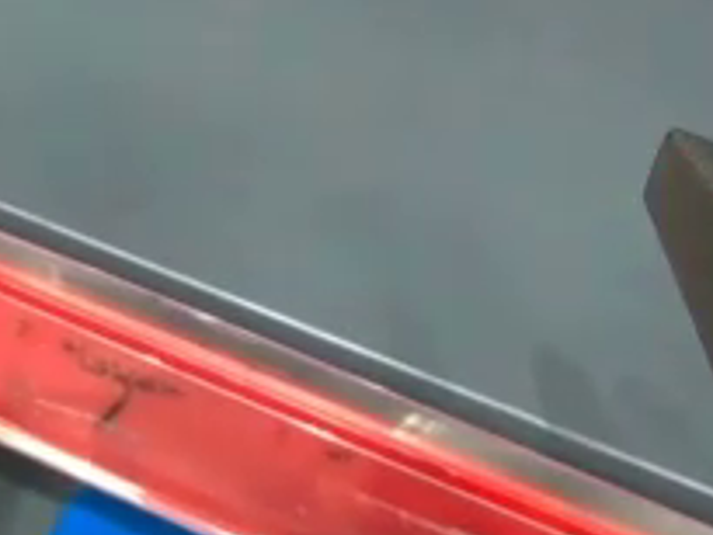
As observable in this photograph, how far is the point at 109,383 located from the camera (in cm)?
20.7

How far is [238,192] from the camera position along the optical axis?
217 millimetres

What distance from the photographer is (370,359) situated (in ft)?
0.666

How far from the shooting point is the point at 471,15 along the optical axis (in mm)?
252

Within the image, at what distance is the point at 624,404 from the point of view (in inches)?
8.14

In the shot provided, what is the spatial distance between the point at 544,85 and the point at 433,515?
0.093 meters

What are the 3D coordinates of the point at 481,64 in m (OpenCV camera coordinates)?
(0.025, -0.043, 0.245)

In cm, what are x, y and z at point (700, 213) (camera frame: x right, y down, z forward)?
(3.3, -0.6, 12.0)

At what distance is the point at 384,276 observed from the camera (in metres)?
0.213

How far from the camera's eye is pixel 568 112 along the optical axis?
0.791 feet

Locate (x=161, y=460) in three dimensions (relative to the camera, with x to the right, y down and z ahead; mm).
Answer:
(-37, 36, 213)

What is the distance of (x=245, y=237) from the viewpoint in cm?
21.2

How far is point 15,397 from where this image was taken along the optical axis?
216 millimetres

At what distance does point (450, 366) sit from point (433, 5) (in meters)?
0.088
